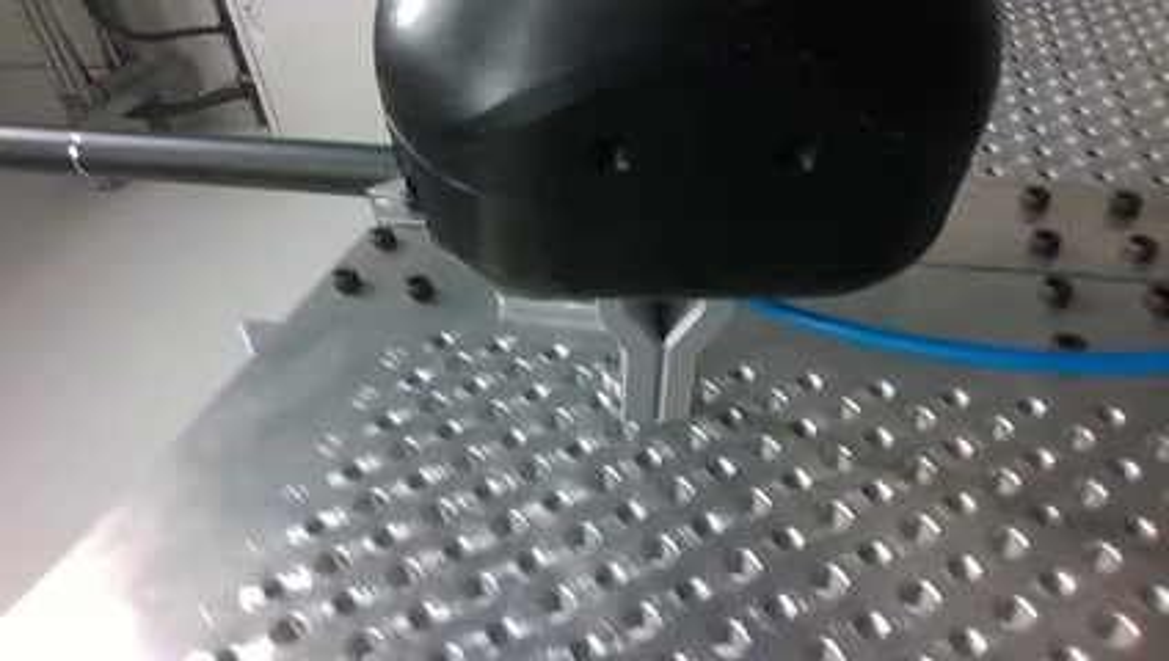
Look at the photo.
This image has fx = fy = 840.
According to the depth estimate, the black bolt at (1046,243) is 28.8 cm from the camera.
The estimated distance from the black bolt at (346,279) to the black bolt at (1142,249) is 27.6 cm.
